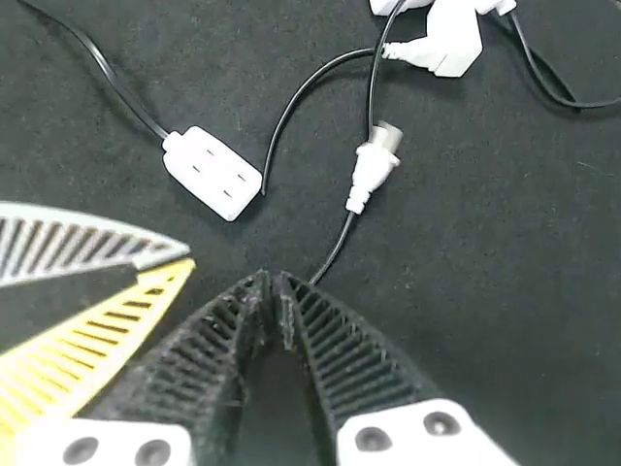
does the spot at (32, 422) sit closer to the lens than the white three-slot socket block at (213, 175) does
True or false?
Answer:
true
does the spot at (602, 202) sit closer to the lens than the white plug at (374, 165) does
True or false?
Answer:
false
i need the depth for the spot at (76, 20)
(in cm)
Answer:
26.4 cm
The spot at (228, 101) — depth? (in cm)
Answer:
27.0 cm
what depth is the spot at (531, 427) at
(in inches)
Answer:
10.3 in
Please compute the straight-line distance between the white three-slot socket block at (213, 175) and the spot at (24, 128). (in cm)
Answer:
11.0 cm
